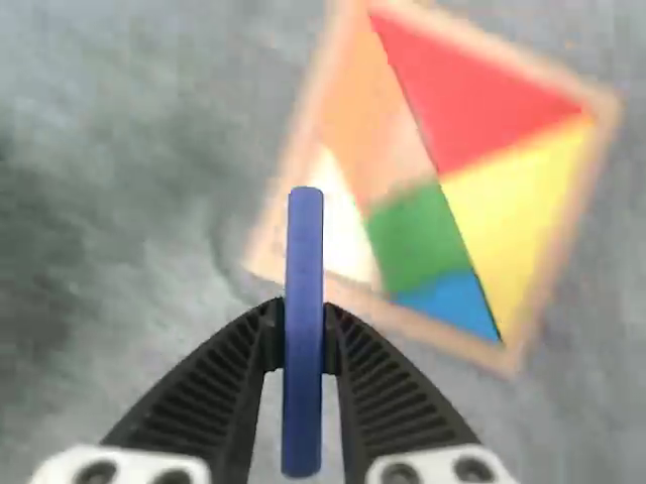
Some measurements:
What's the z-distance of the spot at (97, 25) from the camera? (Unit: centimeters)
18.9 cm
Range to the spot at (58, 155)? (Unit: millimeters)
195 mm
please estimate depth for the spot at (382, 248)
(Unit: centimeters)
19.5 cm
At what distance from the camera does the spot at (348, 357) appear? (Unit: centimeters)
10.5 cm
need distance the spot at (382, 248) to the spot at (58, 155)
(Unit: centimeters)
14.3 cm
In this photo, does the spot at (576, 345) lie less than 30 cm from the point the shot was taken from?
yes
